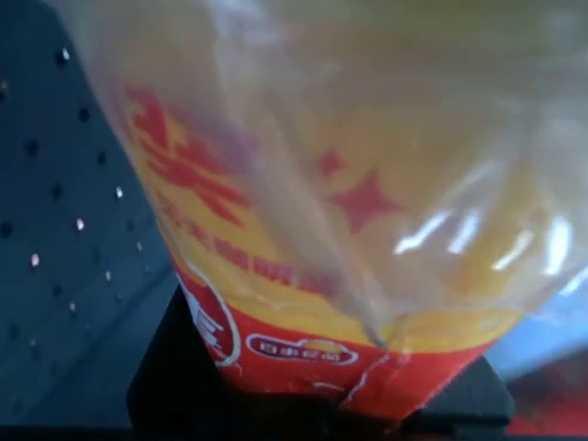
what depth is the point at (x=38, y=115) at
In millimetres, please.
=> 141 millimetres
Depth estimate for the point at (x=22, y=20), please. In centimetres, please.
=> 12.3 centimetres
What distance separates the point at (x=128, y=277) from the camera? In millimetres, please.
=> 231 millimetres
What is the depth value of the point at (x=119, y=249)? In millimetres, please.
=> 214 millimetres
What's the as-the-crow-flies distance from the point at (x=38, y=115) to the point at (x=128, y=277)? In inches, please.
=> 4.6 inches
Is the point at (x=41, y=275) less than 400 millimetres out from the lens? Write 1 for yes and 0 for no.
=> 1
